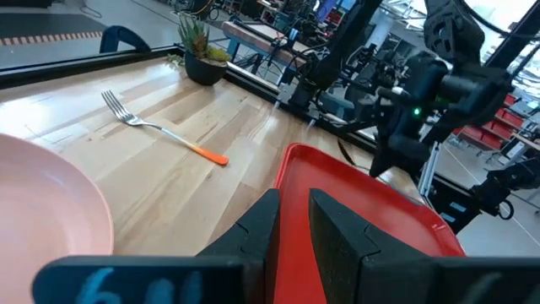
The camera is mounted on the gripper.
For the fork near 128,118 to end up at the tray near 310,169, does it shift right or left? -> Right
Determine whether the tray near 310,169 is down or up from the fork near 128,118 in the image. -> Down
